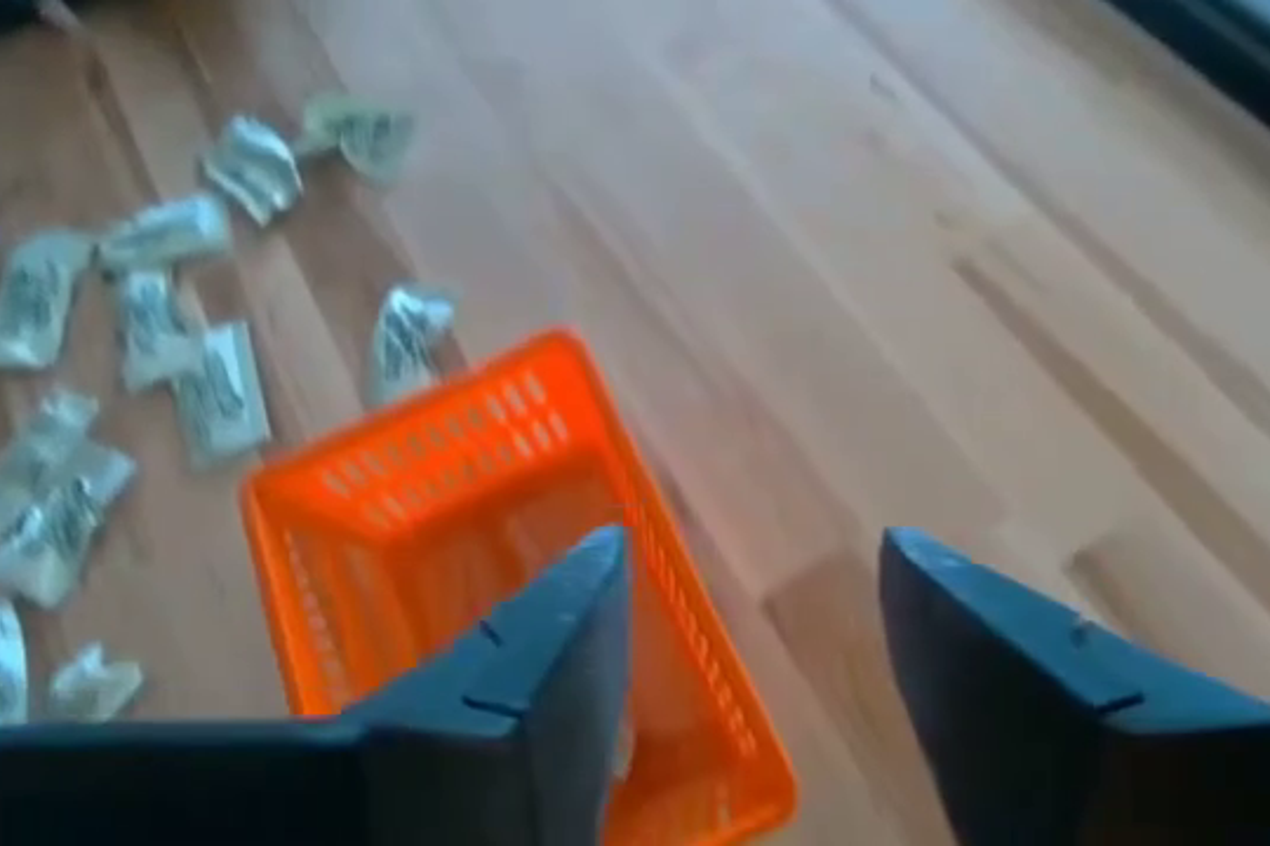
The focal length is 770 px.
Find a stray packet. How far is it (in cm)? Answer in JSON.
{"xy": [222, 403], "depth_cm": 30.8}
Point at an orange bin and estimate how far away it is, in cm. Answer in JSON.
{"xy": [415, 515], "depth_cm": 27.4}
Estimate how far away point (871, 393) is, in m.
0.282
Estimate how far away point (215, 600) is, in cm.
27.8
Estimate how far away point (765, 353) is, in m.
0.293
